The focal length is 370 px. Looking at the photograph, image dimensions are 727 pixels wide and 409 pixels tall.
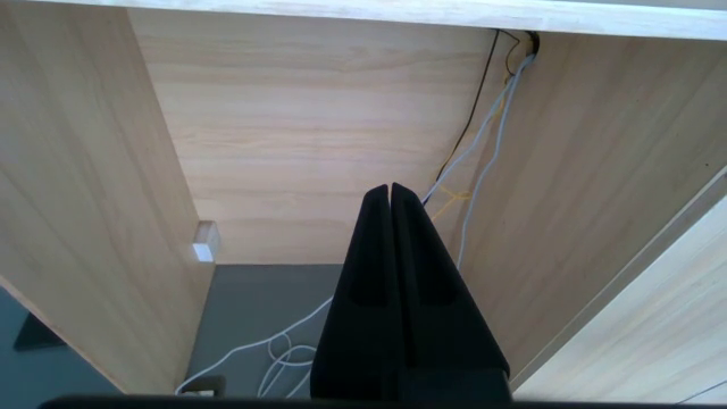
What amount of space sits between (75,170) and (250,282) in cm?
62.2

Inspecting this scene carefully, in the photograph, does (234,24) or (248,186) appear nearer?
(234,24)

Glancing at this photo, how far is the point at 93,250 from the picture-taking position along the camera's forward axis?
1.878 ft

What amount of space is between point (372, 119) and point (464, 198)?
12.90 inches

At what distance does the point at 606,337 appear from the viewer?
1.890 ft

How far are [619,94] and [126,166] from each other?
2.465 ft

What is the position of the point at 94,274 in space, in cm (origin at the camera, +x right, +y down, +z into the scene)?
(-40.3, 9.1, 57.8)

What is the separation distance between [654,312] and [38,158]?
2.724 ft

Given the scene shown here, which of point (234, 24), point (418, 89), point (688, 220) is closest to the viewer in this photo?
point (688, 220)

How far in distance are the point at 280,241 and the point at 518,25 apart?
914 mm

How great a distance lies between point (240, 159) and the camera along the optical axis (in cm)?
85.9

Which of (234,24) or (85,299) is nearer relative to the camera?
(85,299)

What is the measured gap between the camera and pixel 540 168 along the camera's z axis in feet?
2.132

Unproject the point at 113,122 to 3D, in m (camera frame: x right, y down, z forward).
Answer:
(-0.396, -0.147, 0.607)

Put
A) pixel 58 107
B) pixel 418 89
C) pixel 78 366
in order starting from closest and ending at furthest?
pixel 58 107 → pixel 418 89 → pixel 78 366

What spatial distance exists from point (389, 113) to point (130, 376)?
2.294 feet

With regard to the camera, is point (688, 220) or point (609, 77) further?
point (609, 77)

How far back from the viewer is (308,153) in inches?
33.83

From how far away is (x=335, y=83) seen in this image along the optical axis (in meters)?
0.742

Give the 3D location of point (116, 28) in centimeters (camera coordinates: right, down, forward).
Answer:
(-39.4, -29.9, 61.3)

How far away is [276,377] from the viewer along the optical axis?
3.087ft

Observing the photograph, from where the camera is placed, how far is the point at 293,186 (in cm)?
92.9

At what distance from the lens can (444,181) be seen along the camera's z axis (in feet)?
3.018
